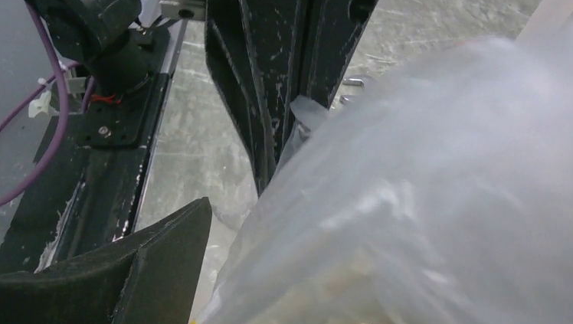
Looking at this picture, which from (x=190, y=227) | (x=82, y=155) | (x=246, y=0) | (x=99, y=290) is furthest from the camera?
(x=82, y=155)

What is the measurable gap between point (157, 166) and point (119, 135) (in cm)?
6.0

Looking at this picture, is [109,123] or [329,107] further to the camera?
[109,123]

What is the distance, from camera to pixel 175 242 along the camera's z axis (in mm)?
108

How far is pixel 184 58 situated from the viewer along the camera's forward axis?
0.451m

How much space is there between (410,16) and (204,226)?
456 mm

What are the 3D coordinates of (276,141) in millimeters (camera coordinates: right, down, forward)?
(-3, -7, 110)

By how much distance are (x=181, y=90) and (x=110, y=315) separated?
38.2cm

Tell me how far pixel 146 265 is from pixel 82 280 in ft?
0.083

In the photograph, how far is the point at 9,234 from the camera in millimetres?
325

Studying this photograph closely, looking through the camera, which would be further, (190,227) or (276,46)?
(190,227)

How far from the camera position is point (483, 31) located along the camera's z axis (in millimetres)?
446

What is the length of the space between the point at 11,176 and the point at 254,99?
14.93 inches

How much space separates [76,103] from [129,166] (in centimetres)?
12.4

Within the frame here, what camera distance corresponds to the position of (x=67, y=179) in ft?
1.164

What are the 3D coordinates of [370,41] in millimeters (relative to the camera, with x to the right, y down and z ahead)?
(113, -162, 447)

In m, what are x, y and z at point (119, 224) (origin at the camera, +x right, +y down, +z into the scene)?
(-0.164, 0.062, 0.329)

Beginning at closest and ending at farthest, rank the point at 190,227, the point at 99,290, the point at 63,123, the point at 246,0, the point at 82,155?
the point at 99,290 → the point at 246,0 → the point at 190,227 → the point at 63,123 → the point at 82,155

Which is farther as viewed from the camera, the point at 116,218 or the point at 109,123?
the point at 109,123

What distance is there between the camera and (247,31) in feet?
0.309

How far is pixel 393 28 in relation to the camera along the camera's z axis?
459 millimetres

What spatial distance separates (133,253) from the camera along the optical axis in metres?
0.086

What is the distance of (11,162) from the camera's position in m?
0.373
